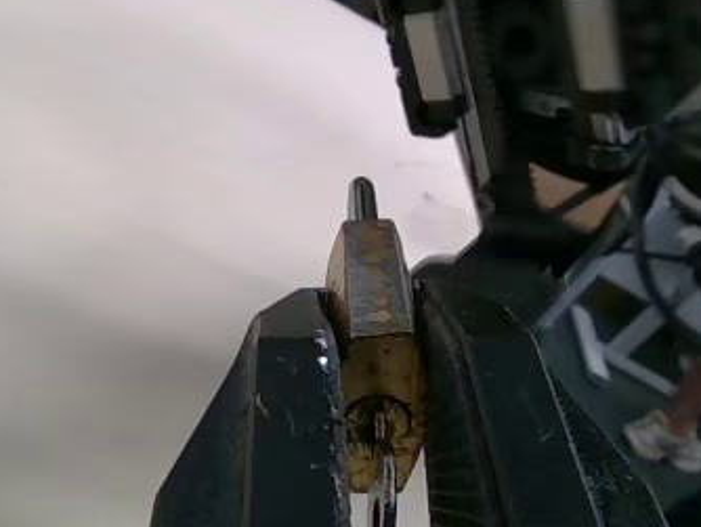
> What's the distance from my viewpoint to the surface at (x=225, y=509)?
Approximately 61 mm.
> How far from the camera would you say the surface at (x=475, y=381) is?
Approximately 75 mm.
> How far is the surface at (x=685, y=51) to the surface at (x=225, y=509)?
Approximately 117 mm.
